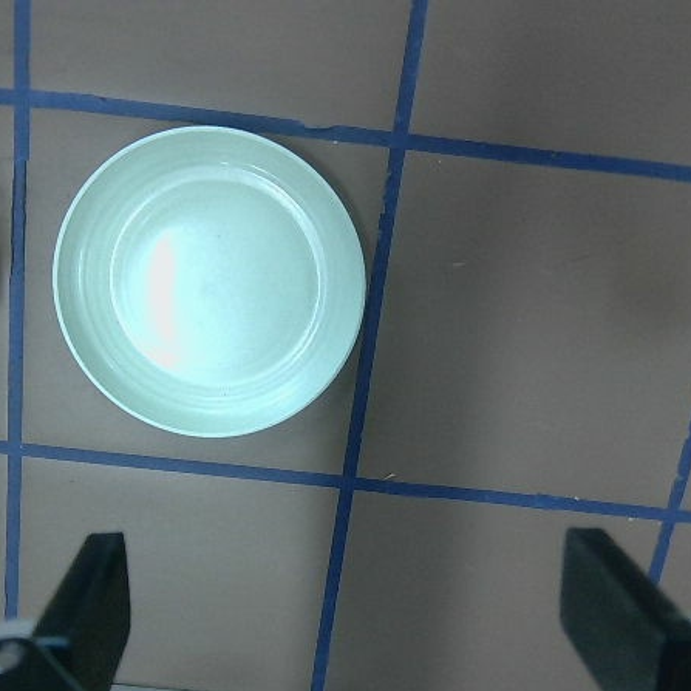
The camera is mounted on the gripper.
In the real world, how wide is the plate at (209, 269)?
Roughly 19.5 centimetres.
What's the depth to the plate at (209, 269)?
Roughly 46.9 centimetres.
